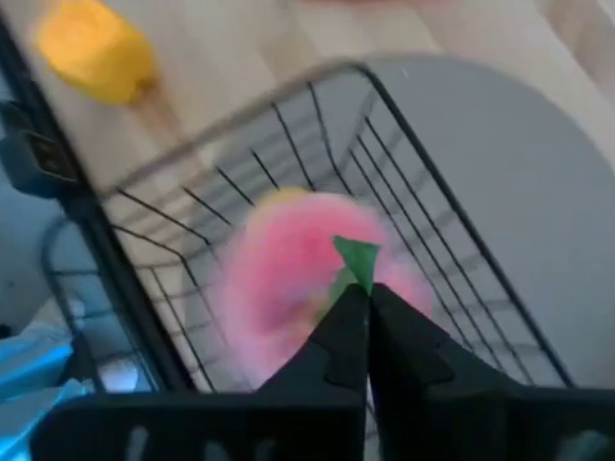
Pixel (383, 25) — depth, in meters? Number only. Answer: 0.369
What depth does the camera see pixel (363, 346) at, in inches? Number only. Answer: 2.7
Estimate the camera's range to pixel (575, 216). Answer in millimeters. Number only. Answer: 333
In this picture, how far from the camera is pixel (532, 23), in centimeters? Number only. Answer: 35.5
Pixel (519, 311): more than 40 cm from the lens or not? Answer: No
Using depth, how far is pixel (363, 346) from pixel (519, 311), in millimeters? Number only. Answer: 311
